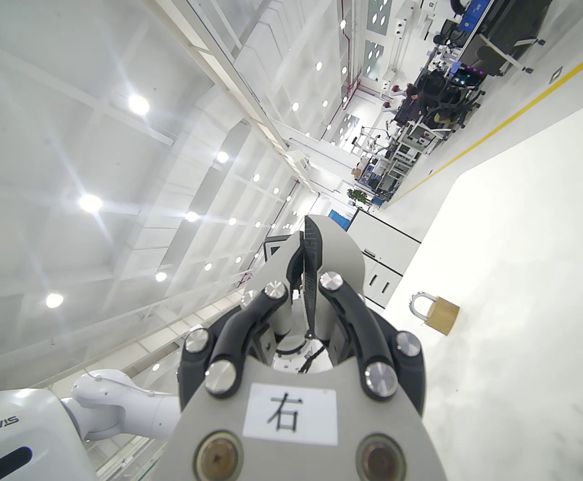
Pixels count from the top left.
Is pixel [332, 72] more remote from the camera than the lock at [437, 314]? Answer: Yes.
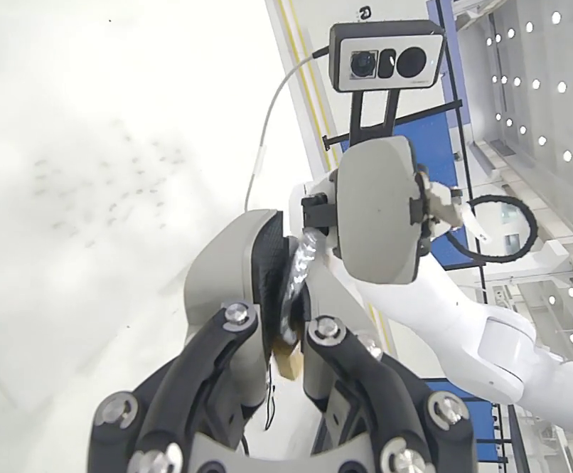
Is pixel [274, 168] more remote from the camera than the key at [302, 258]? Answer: Yes.
